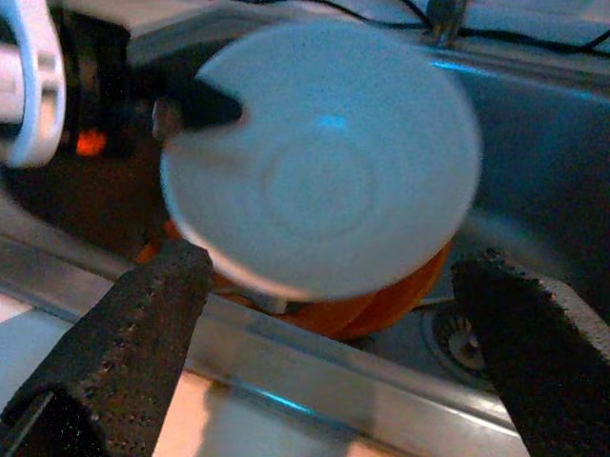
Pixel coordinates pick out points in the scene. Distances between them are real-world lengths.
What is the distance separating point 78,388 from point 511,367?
78 mm

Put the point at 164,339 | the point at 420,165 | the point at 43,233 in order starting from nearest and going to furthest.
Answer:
the point at 164,339 → the point at 43,233 → the point at 420,165

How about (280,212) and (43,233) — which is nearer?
(43,233)

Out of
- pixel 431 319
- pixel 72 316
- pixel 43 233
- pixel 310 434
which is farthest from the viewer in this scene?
pixel 431 319

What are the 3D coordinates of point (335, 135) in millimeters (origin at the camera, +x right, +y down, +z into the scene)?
(21, -59, 245)

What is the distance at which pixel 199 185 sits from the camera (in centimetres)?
21.5

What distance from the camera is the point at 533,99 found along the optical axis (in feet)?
1.197

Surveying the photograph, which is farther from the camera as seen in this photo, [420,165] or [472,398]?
[420,165]

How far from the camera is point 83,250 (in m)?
0.160

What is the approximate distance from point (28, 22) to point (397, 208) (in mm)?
185

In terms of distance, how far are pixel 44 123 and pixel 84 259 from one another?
0.055 metres

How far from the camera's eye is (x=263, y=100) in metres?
0.233

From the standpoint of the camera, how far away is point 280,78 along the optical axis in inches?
9.14

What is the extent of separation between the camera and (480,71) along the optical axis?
375 mm

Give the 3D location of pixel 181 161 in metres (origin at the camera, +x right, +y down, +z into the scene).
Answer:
(-0.066, -0.037, 0.210)

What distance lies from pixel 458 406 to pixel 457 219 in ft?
0.347

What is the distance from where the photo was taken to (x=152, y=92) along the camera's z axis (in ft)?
0.588

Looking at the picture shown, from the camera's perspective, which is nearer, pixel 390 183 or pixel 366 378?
pixel 366 378

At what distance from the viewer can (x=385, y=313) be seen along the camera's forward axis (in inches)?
10.42

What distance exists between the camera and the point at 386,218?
22.4 cm

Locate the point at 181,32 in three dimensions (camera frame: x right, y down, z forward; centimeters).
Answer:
(-12.2, -19.9, 38.7)

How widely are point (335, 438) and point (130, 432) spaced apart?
2.82 inches

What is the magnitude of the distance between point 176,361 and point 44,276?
0.329 feet
